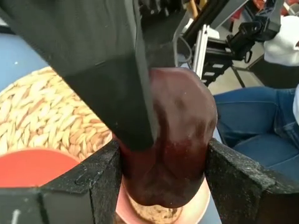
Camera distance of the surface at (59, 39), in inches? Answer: Roughly 2.5 inches
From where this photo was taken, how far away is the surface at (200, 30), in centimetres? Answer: Roughly 51.4 centimetres
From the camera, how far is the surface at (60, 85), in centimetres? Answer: Roughly 35.0 centimetres
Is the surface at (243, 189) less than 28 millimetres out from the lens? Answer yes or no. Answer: No
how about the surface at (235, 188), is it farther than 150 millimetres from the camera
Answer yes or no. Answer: No
